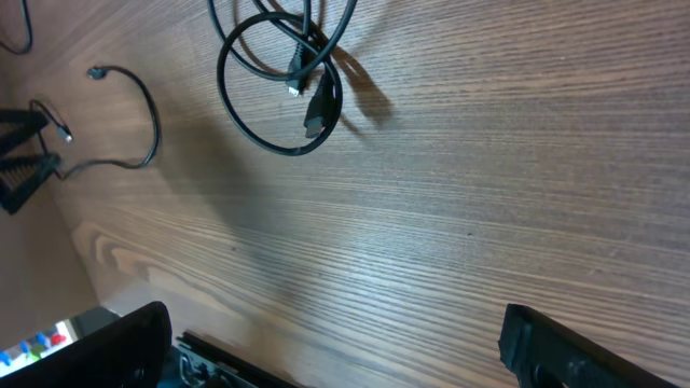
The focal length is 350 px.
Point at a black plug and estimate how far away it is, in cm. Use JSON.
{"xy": [321, 104], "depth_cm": 24.1}
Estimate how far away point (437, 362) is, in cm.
31.1
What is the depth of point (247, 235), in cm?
40.4
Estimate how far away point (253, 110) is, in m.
0.330
